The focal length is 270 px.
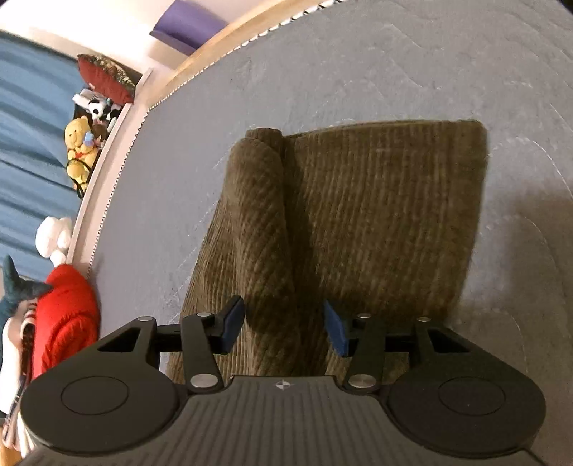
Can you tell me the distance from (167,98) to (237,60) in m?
0.601

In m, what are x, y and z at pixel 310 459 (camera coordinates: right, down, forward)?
(0.004, 0.037, 0.037)

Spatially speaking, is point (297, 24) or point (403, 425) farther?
point (297, 24)

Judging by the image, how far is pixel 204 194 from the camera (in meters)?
0.446

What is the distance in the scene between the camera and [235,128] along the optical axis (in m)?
0.442

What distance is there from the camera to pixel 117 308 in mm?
653

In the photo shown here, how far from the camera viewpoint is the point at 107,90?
99.9 cm

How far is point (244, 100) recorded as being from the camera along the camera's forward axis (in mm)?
456

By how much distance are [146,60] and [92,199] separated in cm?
77.2

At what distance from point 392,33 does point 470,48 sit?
11.9 cm

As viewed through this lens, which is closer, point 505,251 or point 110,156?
point 505,251

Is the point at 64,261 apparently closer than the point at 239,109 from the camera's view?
No

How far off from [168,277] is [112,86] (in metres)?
1.196

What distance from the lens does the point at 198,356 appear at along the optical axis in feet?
0.232

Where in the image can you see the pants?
(357, 221)

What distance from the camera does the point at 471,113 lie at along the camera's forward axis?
178 millimetres

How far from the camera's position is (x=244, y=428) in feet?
0.146

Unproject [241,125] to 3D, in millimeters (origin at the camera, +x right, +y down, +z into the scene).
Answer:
(-79, -207, 431)
